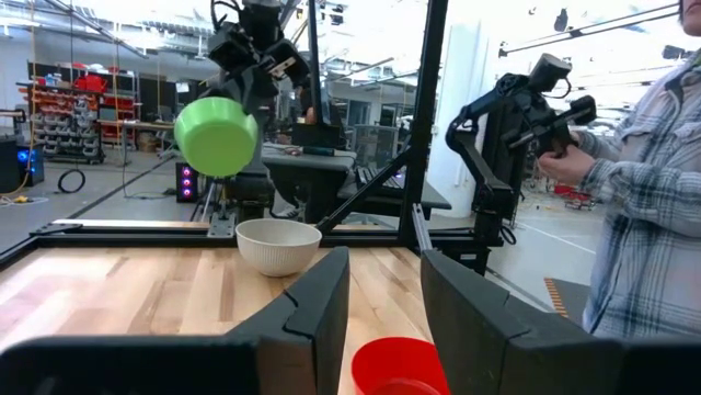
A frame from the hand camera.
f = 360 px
**Question:** Measured side to side, is the green bowl at column 215, row 127 larger than 8.2 centimetres? (yes/no)
**Answer:** Yes.

**Question:** How far back from the lens is the plaid shirt? (in centimeters)
**Answer:** The camera is 48.0 centimetres from the plaid shirt.

**Question:** Estimate the distance that separates the red bowl at column 395, row 368 and the green bowl at column 215, row 127. (in centimeters)
**Answer:** They're about 37.9 centimetres apart.

**Question:** Estimate the distance from the camera to the red bowl at column 395, row 368. (in centimeters)
**Answer:** That's 38.3 centimetres.

